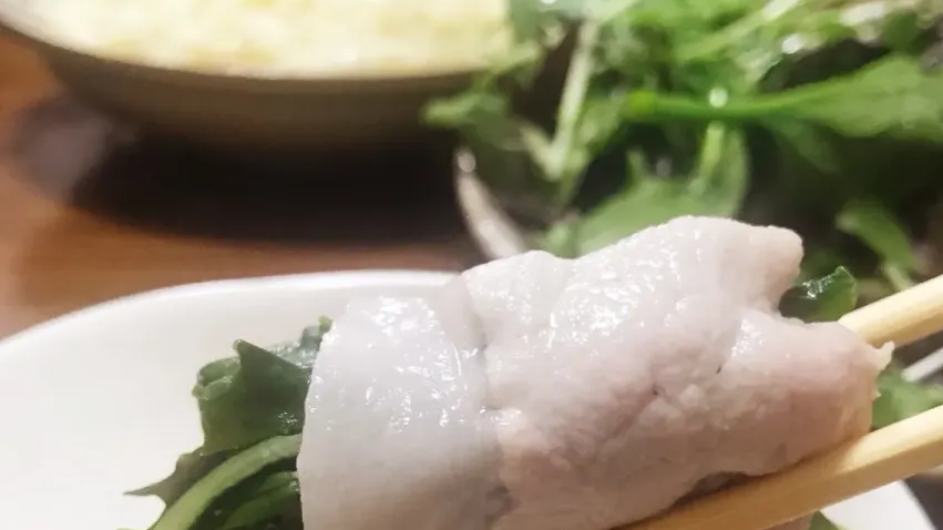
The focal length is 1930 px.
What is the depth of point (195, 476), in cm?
22.4
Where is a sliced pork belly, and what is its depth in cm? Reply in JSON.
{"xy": [561, 467], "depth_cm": 19.9}
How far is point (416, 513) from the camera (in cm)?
20.1
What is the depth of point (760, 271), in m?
0.212
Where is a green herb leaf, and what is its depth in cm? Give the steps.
Location: (256, 393)
Edges: (200, 450), (328, 325)
Apparent size = √((328 - 200)² + (450 - 325)²) = 179 px
Physical size ≈ 2.0 cm
Depth = focal length · physical size / apparent size = 1930 · 2.0 / 179 = 21.6 cm
